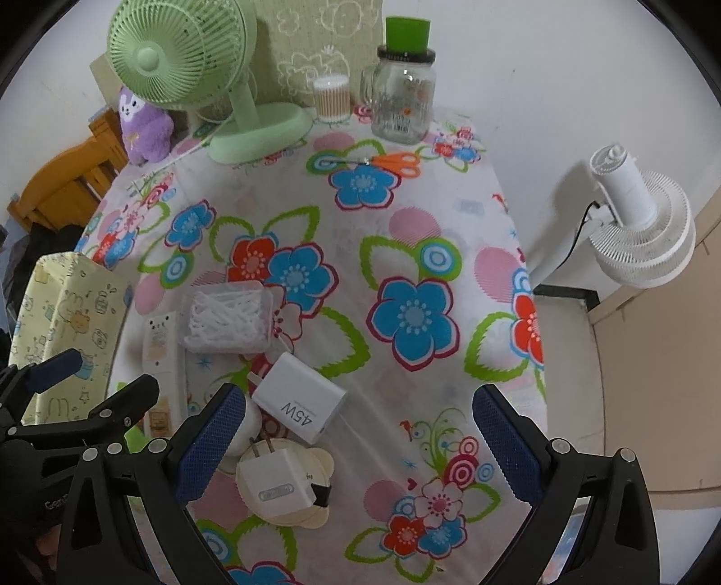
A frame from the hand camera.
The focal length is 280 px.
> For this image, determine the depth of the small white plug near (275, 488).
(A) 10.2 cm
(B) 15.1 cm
(B)
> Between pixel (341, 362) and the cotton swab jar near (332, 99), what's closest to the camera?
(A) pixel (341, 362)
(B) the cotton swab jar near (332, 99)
(A)
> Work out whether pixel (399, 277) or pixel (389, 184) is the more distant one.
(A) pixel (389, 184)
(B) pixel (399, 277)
(A)
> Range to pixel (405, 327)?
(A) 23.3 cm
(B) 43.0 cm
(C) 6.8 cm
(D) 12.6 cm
(A)
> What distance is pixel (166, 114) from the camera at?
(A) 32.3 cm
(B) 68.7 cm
(A)
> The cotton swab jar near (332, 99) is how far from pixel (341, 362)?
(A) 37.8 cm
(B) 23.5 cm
(A)
